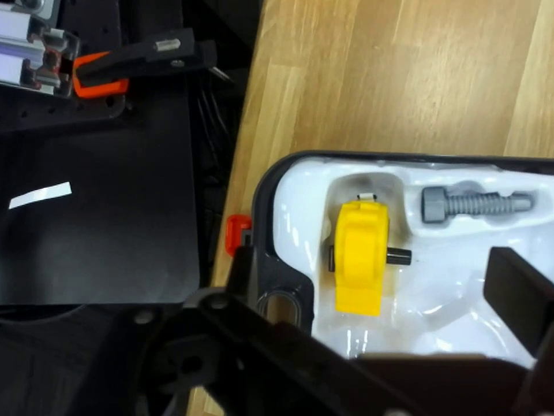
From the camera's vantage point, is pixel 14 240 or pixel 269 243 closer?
pixel 269 243

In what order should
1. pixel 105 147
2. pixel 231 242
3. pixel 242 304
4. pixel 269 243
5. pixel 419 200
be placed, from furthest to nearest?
1. pixel 105 147
2. pixel 231 242
3. pixel 269 243
4. pixel 419 200
5. pixel 242 304

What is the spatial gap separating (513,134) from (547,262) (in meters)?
0.077

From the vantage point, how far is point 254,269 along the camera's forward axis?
0.139m

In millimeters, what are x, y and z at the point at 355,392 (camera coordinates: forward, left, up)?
(74, -14, -33)

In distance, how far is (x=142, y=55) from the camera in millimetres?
260

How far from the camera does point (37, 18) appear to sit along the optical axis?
27.4cm

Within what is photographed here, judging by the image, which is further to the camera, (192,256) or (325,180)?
(192,256)

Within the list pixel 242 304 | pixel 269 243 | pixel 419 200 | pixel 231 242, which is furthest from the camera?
pixel 231 242

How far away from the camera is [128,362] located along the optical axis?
93mm

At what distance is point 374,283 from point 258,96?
5.85 inches

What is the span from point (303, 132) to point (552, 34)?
157 mm

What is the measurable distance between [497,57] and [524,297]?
176 mm

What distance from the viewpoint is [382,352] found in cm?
24.5

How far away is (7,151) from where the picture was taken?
1.120 ft

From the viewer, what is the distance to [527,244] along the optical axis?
225 millimetres

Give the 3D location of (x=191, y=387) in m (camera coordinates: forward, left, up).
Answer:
(0.117, 0.023, -0.049)

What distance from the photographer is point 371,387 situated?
0.246 ft

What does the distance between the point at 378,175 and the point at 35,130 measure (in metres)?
0.259

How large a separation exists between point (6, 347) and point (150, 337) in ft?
4.456

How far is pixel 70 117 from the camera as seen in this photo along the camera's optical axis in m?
0.311

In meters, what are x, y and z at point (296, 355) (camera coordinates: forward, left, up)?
(0.088, -0.004, -0.031)

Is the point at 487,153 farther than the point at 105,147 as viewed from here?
No
